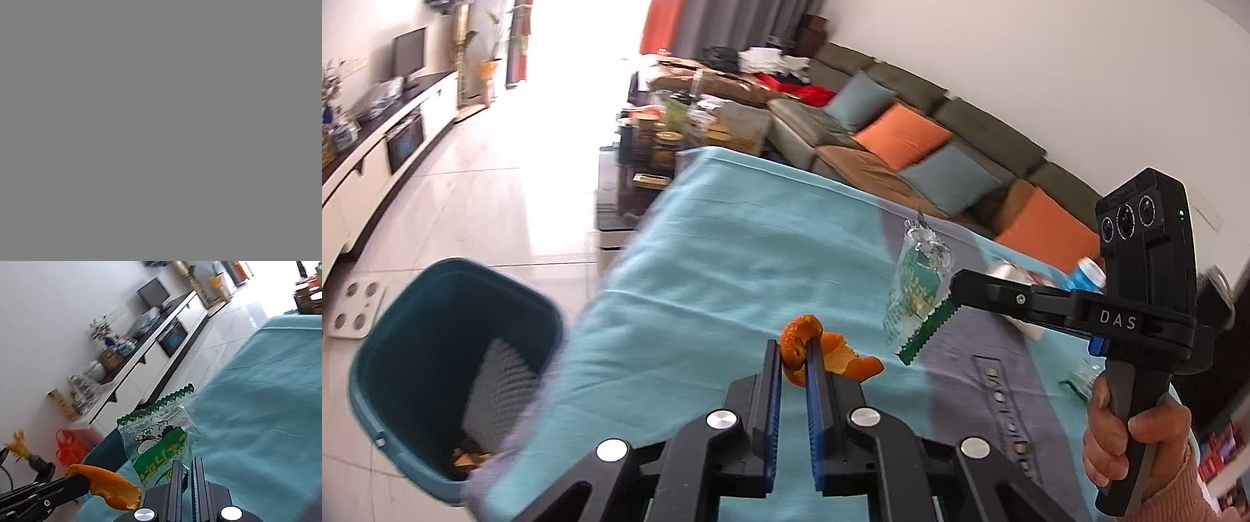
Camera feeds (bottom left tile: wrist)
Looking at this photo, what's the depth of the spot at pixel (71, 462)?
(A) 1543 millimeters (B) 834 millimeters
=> (A)
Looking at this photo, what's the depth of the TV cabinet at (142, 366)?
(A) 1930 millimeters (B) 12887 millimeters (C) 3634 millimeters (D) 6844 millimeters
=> (A)
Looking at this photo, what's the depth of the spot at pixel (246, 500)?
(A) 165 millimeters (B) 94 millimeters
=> (A)
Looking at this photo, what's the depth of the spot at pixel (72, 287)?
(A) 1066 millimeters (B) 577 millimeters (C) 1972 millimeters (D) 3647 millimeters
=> (C)
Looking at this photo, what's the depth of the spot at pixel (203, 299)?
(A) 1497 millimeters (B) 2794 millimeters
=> (B)
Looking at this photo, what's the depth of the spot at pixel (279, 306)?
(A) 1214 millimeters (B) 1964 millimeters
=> (B)
